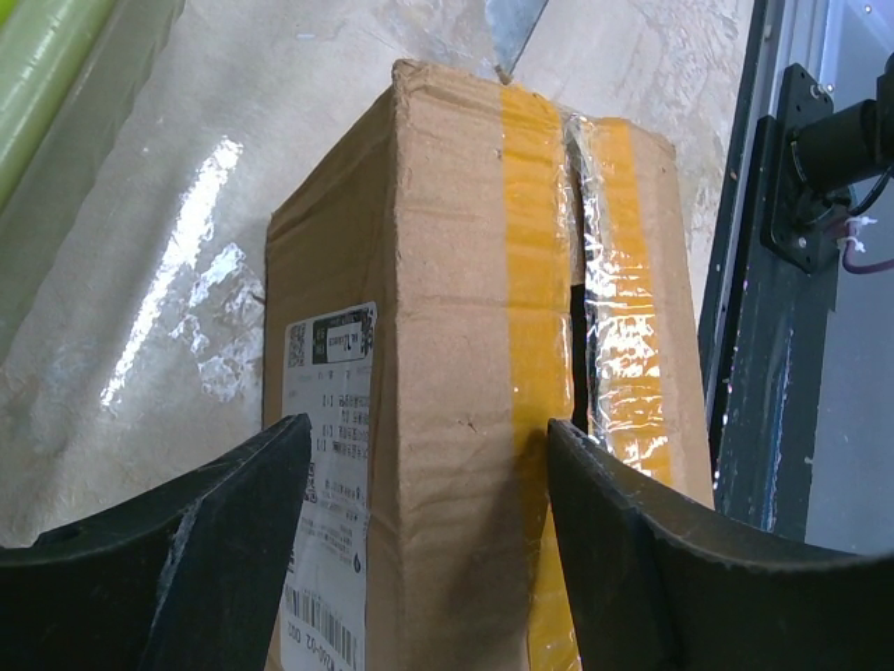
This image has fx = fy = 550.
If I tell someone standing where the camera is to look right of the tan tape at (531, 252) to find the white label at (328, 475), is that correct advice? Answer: no
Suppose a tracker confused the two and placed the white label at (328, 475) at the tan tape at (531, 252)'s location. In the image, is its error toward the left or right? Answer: right
